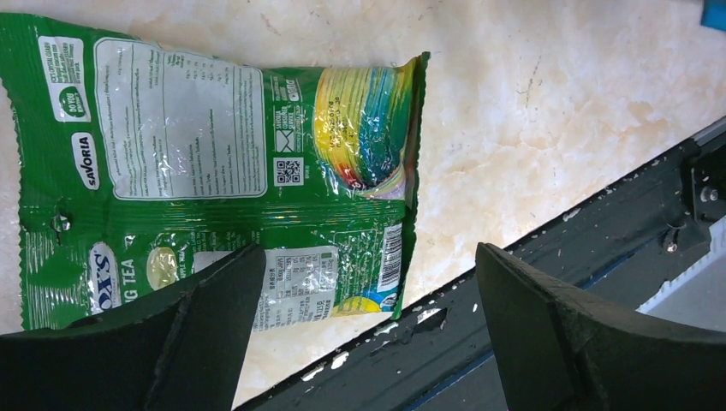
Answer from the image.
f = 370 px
Operator: What is the depth value of the green-white candy bag at (214, 163) (centimetres)? Format: JSON
Robot: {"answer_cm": 14.0}
Operator: my fingertips and the black base rail at (599, 223), less than 9 cm apart? Format: JSON
Robot: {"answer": false}
Operator: Which way, and how far, should the hand shift sideways to be centered on the green-white candy bag at (214, 163) (centimetres)? Format: JSON Use signs: + is right.
Robot: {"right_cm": -5.9}
